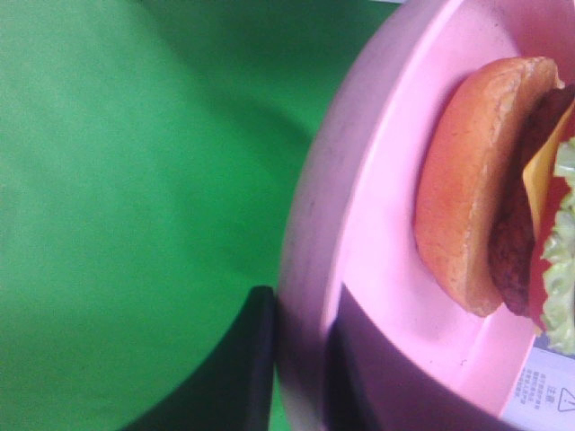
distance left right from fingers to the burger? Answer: right 0.069 m
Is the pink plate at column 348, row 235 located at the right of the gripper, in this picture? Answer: yes
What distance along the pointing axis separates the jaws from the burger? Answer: 0.034 m
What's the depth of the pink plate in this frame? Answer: 0.086 m
